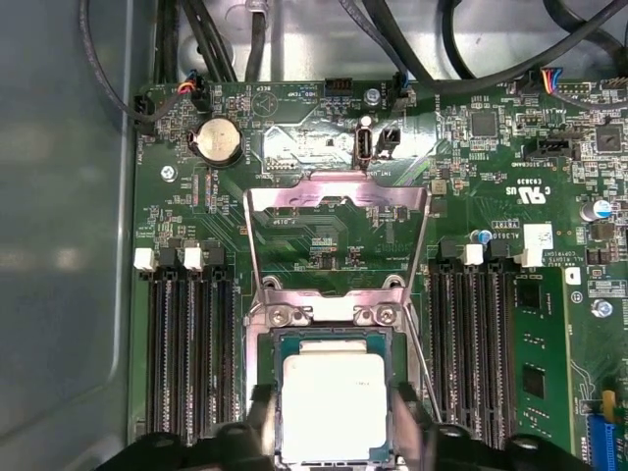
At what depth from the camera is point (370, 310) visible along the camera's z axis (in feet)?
0.554

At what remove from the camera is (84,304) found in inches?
5.72

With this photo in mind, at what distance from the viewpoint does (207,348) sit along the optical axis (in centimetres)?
17.1

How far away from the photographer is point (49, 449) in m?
0.125

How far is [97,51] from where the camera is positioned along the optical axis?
6.09 inches

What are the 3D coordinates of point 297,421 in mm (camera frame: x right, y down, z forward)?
(-6, 76, 162)

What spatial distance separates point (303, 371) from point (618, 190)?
0.165 m

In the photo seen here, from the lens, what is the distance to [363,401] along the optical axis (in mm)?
162

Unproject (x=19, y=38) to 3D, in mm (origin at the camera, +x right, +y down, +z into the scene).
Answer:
(-86, -59, 113)

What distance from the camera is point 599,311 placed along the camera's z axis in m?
0.171

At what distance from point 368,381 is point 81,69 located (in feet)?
0.545

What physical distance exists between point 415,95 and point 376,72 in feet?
0.093

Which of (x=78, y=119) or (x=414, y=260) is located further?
(x=414, y=260)

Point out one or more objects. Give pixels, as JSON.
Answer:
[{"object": "cpu cover", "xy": [339, 191]}]

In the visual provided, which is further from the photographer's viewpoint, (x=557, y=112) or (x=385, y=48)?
(x=557, y=112)

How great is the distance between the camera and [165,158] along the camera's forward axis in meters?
0.181

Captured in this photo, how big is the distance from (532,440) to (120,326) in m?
0.158
